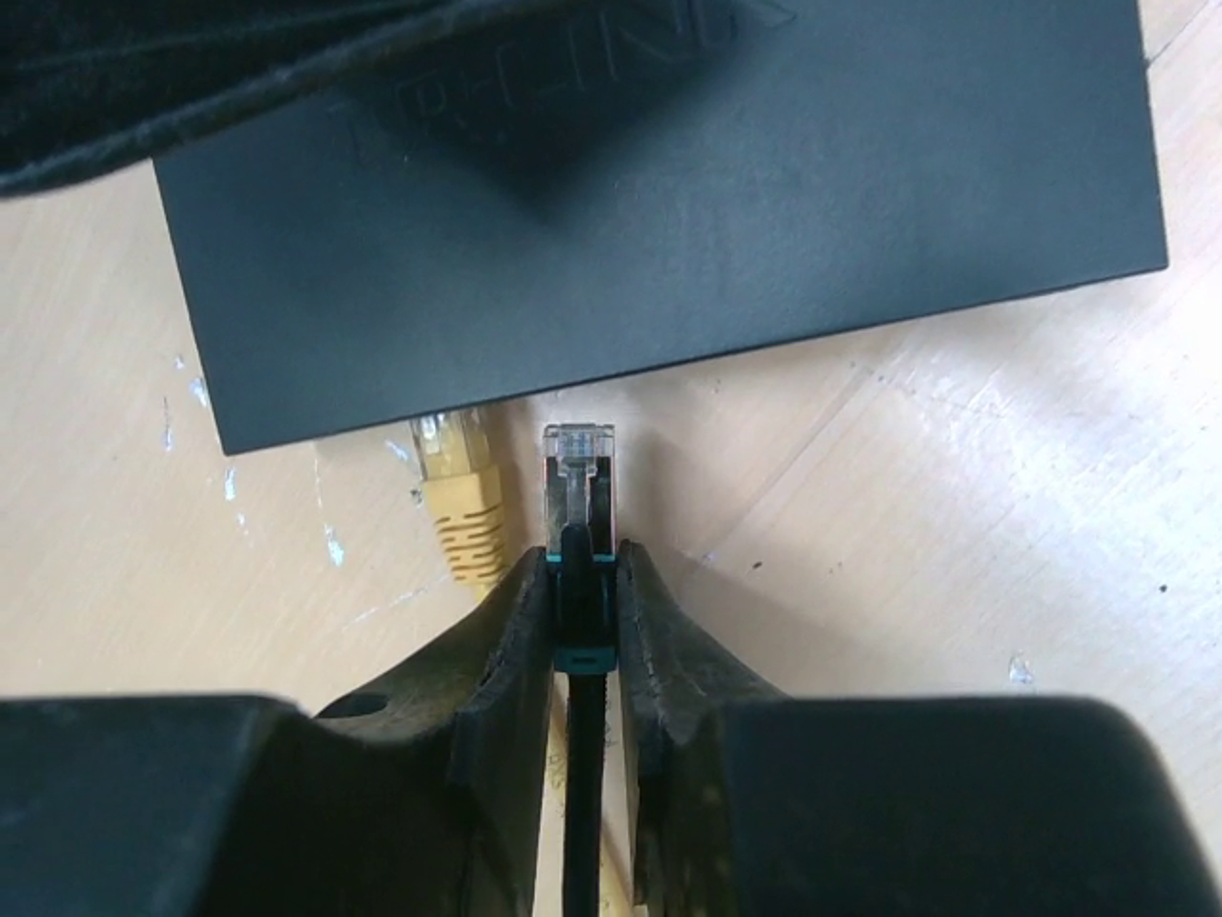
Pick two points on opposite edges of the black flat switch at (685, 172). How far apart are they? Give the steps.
Real size ≈ 15.5 cm
Edge pixels: (179, 273), (1146, 82)
Size in the image = sqrt((1146 - 179)^2 + (273 - 82)^2) = 986 px
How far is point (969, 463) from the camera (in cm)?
12.5
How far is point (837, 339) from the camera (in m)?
0.129
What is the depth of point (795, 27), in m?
0.101
